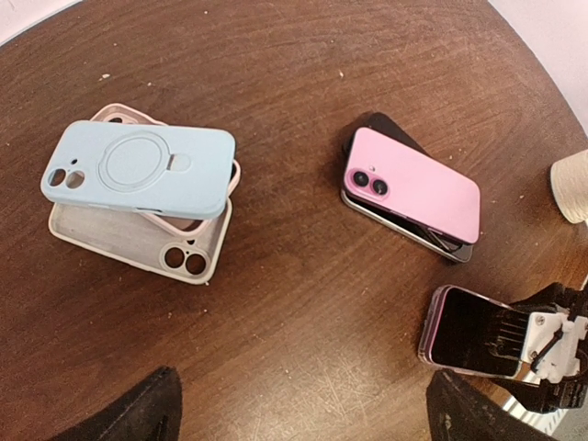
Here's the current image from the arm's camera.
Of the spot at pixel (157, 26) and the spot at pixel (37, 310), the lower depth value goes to the spot at pixel (37, 310).
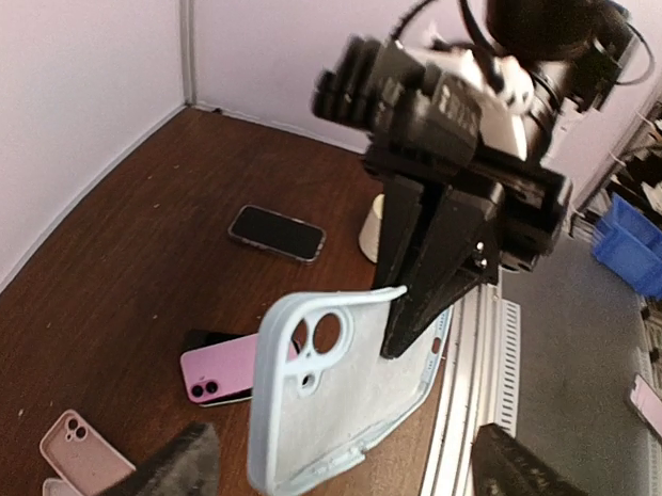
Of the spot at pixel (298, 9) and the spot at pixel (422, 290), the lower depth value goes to the spot at pixel (422, 290).
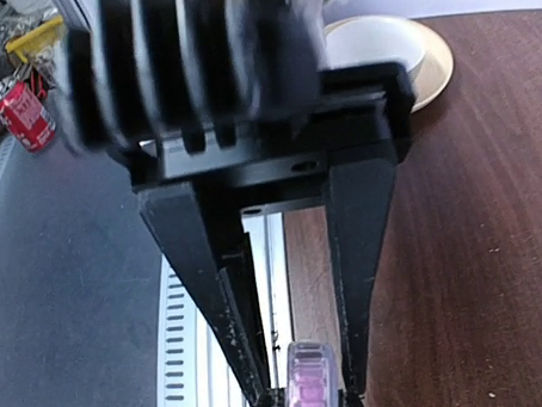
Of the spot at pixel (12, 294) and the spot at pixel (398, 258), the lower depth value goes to the spot at pixel (398, 258).
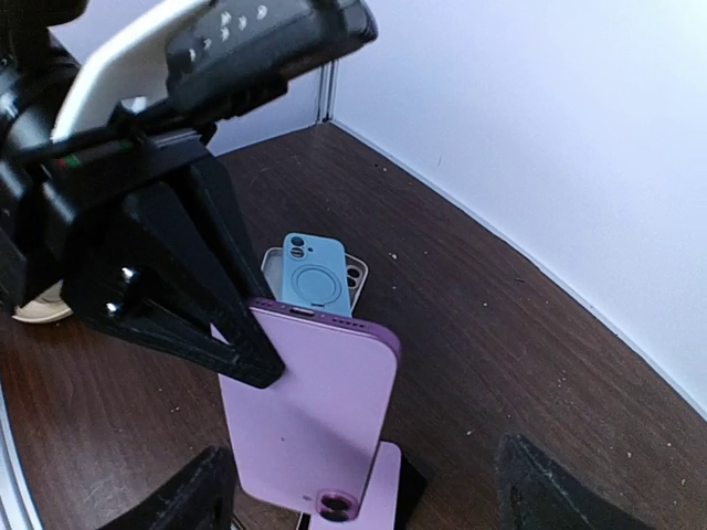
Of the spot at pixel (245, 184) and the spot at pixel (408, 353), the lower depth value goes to the spot at pixel (408, 353).
